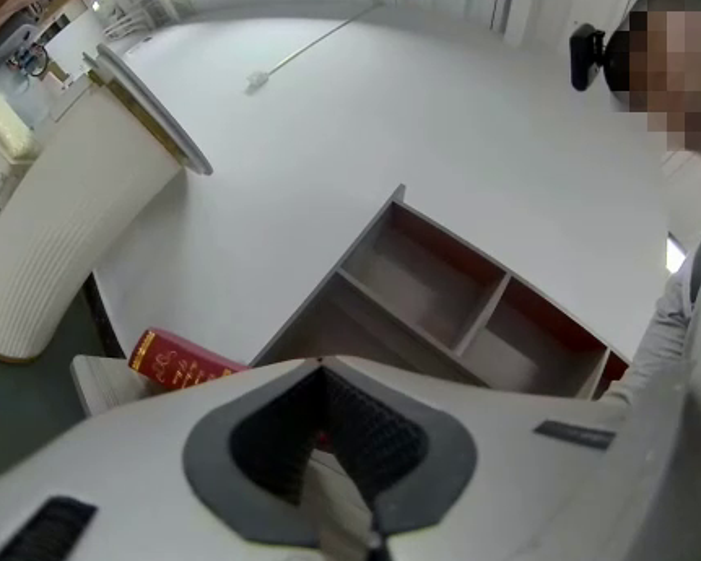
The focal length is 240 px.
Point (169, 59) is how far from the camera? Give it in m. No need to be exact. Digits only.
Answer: 1.18
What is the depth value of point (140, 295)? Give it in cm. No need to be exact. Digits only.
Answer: 65
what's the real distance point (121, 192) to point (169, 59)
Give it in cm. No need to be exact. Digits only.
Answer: 213
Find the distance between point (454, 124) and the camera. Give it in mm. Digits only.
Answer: 755
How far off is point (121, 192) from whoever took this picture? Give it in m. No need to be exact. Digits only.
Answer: 0.34
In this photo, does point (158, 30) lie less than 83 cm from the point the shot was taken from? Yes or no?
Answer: no
